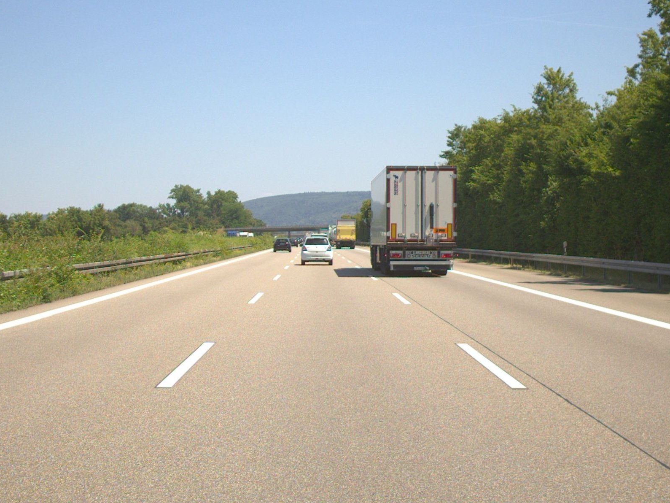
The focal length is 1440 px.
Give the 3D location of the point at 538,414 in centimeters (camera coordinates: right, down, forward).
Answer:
(174, 139, 1237)

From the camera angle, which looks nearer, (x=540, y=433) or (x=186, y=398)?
(x=540, y=433)

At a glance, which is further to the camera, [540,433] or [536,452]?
[540,433]

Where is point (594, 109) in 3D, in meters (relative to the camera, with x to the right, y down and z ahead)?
(13.97, -7.59, 77.71)

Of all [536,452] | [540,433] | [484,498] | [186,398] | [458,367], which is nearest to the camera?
[484,498]

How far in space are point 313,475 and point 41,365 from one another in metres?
8.09

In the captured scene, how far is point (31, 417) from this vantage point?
38.9 ft

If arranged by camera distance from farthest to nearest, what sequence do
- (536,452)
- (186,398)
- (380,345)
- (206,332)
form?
(206,332) > (380,345) > (186,398) > (536,452)

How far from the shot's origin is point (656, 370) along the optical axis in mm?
16312

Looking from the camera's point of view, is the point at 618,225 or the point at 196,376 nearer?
the point at 196,376

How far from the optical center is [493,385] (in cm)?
1460

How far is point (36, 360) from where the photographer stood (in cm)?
1730

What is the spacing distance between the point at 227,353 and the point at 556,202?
60.6 meters

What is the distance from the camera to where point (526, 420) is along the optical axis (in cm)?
1184

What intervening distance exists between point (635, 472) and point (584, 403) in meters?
3.78

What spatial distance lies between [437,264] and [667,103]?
32.5 feet

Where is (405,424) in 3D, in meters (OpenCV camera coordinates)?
(0.57, 1.38, 11.60)

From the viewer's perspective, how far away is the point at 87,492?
8.54 m

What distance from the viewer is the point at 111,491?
853 centimetres

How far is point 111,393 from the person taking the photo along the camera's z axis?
13760mm

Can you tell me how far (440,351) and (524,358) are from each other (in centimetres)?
136

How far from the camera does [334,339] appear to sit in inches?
822

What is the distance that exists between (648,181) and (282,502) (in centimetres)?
4786
